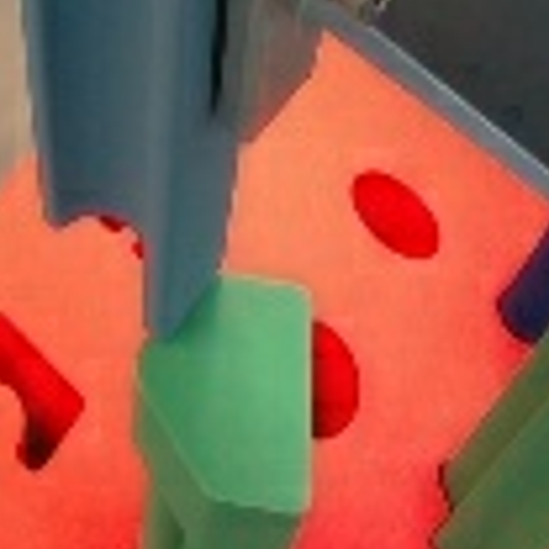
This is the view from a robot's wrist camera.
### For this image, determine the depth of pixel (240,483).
172 mm

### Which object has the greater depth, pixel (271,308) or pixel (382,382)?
pixel (382,382)

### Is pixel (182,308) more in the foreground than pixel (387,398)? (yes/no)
yes

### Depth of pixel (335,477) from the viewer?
287 mm

